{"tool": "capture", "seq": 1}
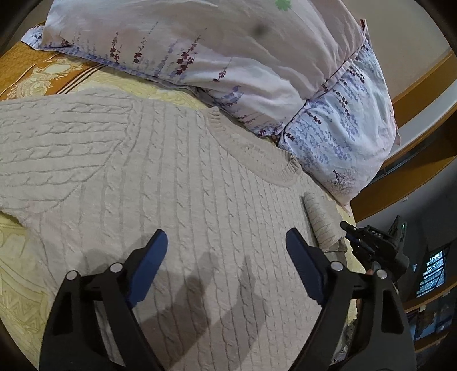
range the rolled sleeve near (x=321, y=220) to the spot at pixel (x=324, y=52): 28.9 cm
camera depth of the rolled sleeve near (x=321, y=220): 26.7 cm
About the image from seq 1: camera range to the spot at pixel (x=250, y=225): 18.9 cm
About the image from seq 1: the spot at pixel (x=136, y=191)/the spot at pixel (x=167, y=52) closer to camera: the spot at pixel (x=136, y=191)
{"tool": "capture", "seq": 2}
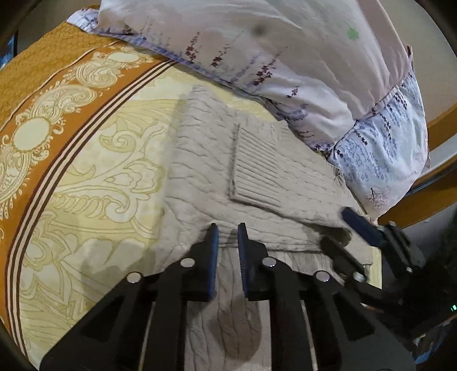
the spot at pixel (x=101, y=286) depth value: 7.2 cm
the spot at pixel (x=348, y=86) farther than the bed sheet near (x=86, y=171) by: 11.1 cm
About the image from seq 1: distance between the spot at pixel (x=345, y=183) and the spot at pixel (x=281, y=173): 24.5 cm
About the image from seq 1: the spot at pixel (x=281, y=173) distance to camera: 29.2 cm
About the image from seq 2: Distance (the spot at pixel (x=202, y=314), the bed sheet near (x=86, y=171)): 12.9 cm
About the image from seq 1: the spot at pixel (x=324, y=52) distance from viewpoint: 19.2 cm
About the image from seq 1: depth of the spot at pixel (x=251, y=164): 24.4 cm
